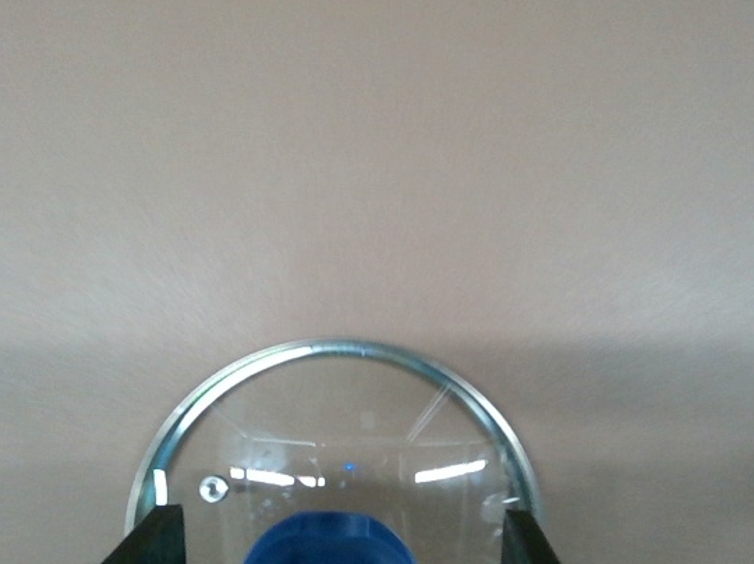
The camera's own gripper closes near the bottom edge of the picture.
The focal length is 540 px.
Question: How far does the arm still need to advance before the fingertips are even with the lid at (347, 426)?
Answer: 68 mm ahead.

